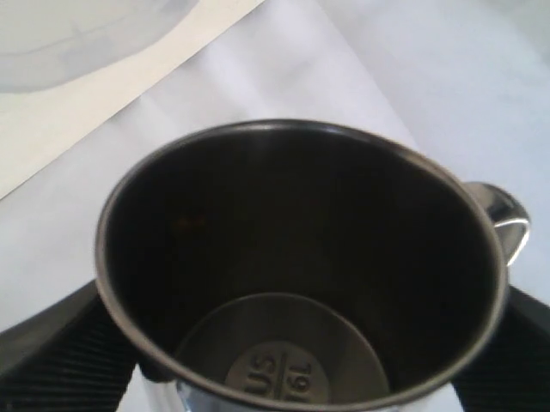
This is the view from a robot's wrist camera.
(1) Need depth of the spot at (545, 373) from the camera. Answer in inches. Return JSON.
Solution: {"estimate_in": 3.0}
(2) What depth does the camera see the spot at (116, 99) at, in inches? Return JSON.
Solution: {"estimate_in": 22.7}
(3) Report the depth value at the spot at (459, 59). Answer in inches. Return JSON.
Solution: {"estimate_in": 24.1}
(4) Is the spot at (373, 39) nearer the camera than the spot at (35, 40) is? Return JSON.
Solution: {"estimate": false}
